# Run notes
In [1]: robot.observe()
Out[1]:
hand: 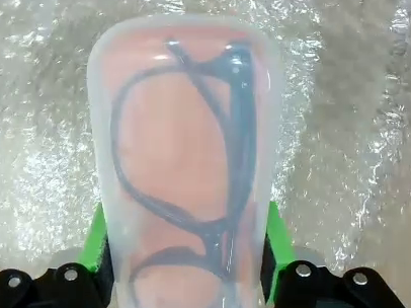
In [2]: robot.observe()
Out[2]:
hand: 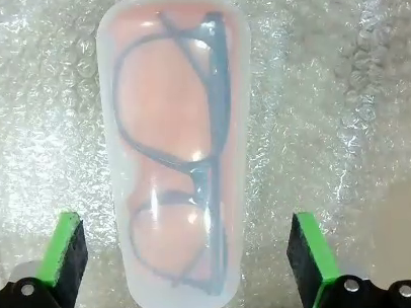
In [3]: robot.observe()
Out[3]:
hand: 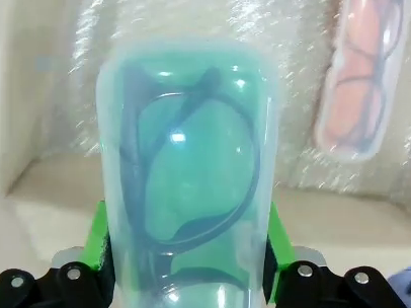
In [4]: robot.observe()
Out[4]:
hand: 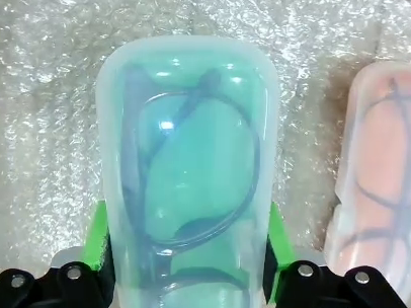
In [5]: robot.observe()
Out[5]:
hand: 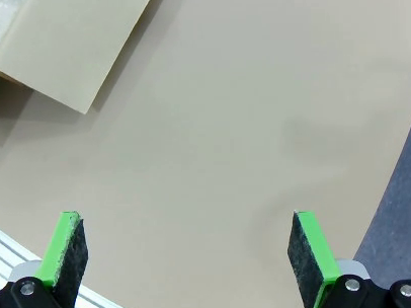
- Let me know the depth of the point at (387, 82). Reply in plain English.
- Measured from the camera, the point at (387, 82) is 42.4 cm away.
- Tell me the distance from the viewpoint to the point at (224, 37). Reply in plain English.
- The point at (224, 37) appears at a camera distance of 43.2 cm.
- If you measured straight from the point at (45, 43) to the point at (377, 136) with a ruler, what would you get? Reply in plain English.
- Between the point at (45, 43) and the point at (377, 136), the distance is 40.9 cm.
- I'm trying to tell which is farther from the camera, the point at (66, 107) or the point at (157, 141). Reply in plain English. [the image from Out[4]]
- Between the point at (66, 107) and the point at (157, 141), the one lying at greater depth is the point at (66, 107).
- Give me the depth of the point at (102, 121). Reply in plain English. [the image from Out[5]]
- From the lens, the point at (102, 121) is about 43.5 cm away.
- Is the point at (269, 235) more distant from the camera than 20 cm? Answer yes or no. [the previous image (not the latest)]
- no
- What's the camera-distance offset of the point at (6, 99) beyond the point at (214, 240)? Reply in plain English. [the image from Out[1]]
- From the camera, the point at (6, 99) is more distant than the point at (214, 240) by 2.3 cm.
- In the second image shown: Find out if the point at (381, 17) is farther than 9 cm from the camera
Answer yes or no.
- yes
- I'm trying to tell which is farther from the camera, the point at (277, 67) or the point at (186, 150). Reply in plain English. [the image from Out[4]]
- In terms of distance to the camera, between the point at (277, 67) and the point at (186, 150) the larger belongs to the point at (277, 67).
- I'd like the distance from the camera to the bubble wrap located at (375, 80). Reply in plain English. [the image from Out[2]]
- The bubble wrap located at (375, 80) has a depth from the camera of 16.1 cm.
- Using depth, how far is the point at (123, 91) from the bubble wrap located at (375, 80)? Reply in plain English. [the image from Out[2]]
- The point at (123, 91) and the bubble wrap located at (375, 80) are 11.7 cm apart.
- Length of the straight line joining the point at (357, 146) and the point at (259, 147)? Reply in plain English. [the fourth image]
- A straight line from the point at (357, 146) to the point at (259, 147) would be 7.3 cm long.
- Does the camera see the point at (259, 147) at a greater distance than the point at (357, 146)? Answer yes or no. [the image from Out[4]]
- no
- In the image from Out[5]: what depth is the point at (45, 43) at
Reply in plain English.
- The estimated depth of the point at (45, 43) from the camera is 36.6 cm.
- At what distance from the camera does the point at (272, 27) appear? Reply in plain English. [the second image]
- The range from the camera to the point at (272, 27) is 15.4 cm.
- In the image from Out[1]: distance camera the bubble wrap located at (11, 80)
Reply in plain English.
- As far as I can tell, the bubble wrap located at (11, 80) is 14.1 cm from the camera.
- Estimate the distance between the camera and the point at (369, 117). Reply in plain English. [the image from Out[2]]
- From the lens, the point at (369, 117) is about 16.9 cm away.
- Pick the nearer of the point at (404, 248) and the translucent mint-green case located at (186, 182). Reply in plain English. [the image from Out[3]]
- Comparing the point at (404, 248) with the translucent mint-green case located at (186, 182), the nearer to the camera is the translucent mint-green case located at (186, 182).
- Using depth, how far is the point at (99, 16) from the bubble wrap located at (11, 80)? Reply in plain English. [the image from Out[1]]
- The real-world distance between the point at (99, 16) and the bubble wrap located at (11, 80) is approximately 4.8 cm.
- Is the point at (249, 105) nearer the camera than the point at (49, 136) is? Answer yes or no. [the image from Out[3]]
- yes
